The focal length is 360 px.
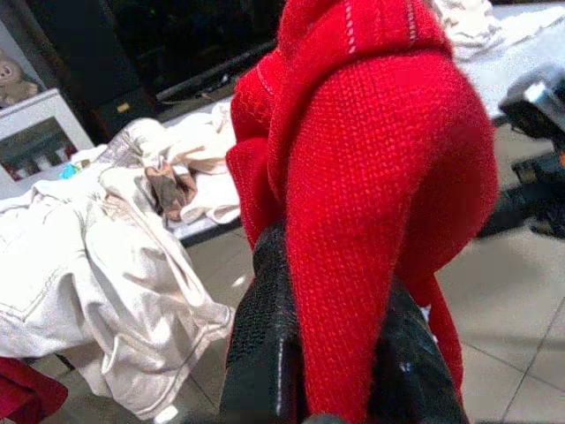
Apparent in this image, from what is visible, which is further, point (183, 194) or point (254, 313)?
point (183, 194)

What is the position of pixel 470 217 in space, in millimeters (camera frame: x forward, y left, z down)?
(72, -38, 0)

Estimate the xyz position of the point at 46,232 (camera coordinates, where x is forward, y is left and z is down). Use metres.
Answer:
(0.413, 0.279, 0.018)

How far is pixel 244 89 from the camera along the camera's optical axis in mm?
93

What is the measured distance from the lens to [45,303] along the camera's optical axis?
0.358 m

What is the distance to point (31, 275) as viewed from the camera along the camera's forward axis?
0.373 m

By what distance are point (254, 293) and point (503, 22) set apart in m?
0.809

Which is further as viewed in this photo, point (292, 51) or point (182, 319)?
point (182, 319)

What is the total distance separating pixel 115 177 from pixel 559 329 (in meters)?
1.074

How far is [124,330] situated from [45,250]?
5.00 inches

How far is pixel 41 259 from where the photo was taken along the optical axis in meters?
0.381

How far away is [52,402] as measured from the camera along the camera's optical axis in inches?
19.12

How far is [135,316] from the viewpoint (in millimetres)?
391

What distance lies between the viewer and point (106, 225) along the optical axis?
0.418m

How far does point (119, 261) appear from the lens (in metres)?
0.399

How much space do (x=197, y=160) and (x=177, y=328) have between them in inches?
8.72

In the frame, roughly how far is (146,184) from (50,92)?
1.035 metres

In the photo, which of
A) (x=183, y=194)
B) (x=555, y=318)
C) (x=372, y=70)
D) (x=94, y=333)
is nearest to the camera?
(x=372, y=70)

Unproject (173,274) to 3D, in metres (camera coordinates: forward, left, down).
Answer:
(0.399, 0.125, 0.064)

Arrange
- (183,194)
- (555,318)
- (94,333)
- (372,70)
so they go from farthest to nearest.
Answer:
(555,318), (183,194), (94,333), (372,70)

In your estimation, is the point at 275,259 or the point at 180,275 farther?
the point at 180,275

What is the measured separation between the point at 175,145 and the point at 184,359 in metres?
0.283

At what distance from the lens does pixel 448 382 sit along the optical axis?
58 millimetres
